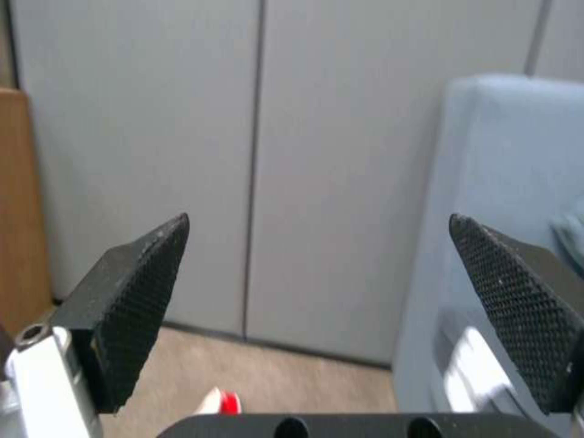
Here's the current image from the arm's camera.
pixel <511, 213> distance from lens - 0.436 metres
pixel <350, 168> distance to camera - 0.632 metres
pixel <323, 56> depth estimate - 0.583 metres
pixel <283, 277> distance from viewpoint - 0.723 metres
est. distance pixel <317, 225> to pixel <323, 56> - 0.270 metres
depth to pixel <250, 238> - 0.710 metres
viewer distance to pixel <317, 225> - 0.675 metres
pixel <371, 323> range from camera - 0.719 metres
